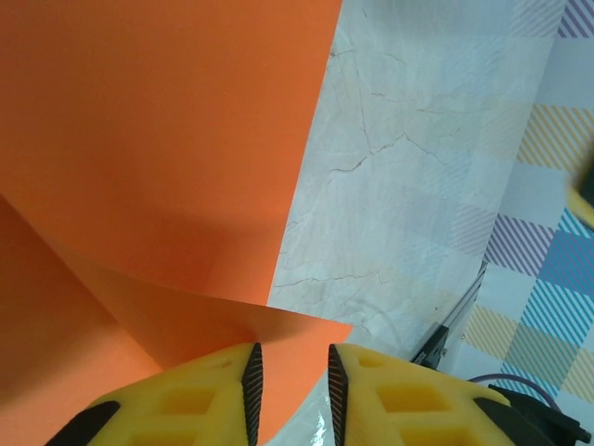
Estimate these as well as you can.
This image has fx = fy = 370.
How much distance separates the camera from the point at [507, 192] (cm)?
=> 57.7 cm
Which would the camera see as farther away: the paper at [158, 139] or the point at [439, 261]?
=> the point at [439, 261]
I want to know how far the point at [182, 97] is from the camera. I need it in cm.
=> 9.0 cm
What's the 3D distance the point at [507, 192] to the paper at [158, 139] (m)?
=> 0.617 m
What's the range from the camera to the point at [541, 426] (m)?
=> 0.321 m
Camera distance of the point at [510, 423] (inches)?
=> 2.2 in
